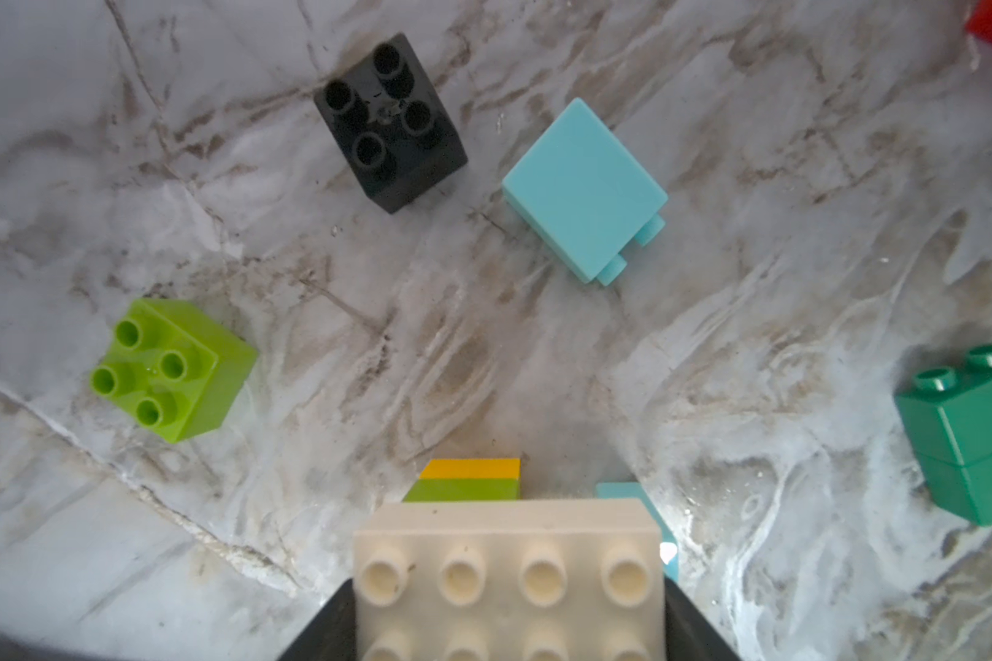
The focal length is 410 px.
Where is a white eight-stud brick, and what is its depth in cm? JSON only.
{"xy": [505, 542], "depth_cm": 8.4}
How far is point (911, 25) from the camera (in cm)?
12.6
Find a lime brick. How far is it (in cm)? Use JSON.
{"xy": [174, 371], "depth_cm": 12.6}
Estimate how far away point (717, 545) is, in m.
0.143
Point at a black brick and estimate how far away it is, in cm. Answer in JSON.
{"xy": [391, 121], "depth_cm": 11.9}
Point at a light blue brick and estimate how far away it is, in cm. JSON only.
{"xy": [583, 186], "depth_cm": 12.0}
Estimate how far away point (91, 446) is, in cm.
15.3
